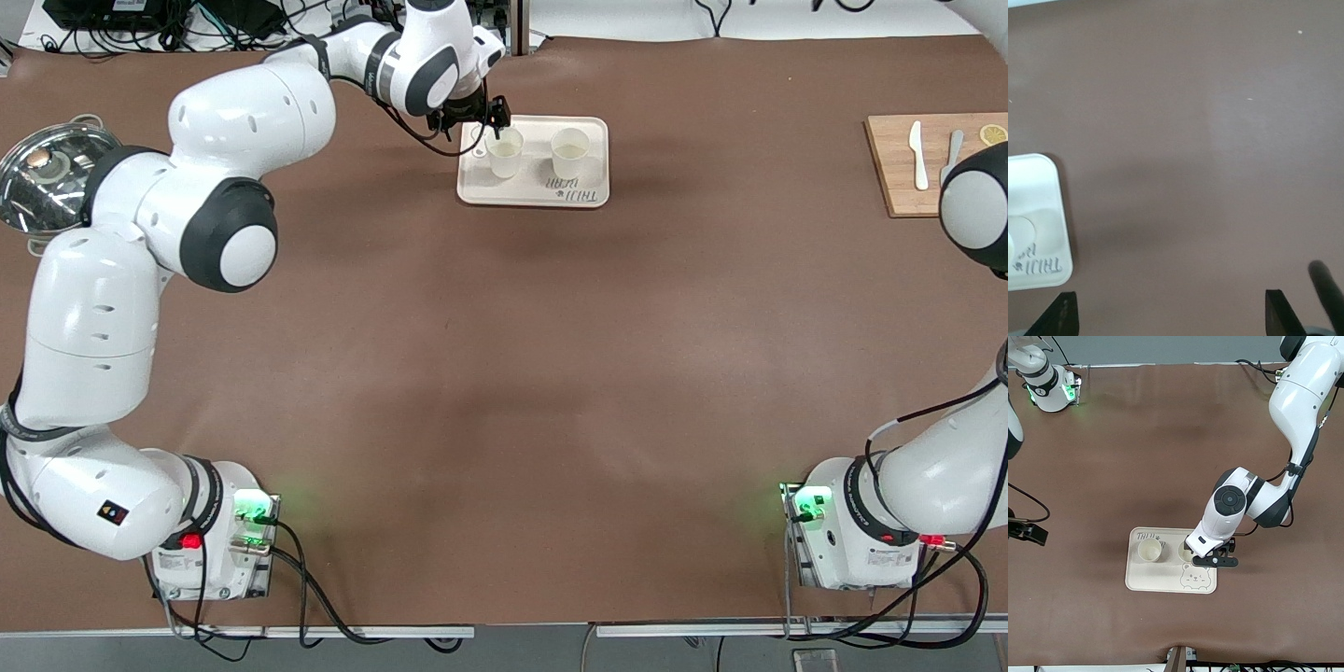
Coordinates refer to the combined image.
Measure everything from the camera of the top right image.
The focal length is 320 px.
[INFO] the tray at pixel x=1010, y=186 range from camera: 21.0 inches
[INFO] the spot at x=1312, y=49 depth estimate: 19.1 inches
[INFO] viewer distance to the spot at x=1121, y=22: 19.9 inches
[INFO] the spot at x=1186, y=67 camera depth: 19.8 inches
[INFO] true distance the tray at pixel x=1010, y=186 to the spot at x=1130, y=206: 7.9 inches
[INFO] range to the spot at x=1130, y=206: 20.6 inches
